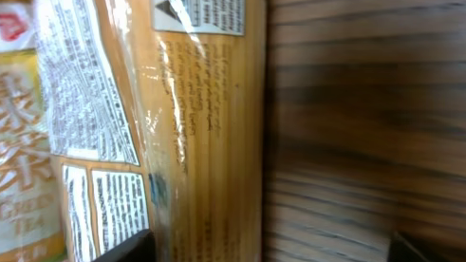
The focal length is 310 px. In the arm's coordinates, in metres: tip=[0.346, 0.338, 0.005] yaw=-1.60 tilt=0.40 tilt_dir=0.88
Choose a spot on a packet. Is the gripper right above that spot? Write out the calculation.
Packet: pixel (20, 255)
Going straight down, the gripper lands at: (288, 222)
Offset right in the picture ≈ -0.094 m
Offset up in the picture ≈ -0.013 m
Picture right, in the arm's axes = (cos(yaw), sin(yaw)) = (cos(-1.60), sin(-1.60)) = (-0.029, -1.000)
Picture up, in the arm's axes = (-sin(yaw), cos(yaw)) = (1.000, -0.029)
Move = offset right × picture right + offset up × picture up = -0.094 × (-0.029, -1.000) + (-0.013) × (1.000, -0.029) = (-0.010, 0.094) m
Goal = tip + move = (0.346, 0.338) + (-0.010, 0.094) = (0.336, 0.432) m
Distance to move = √((-0.010)² + 0.094²) = 0.095 m
Lined up (within 0.02 m)? 0.095 ≥ 0.02, so no
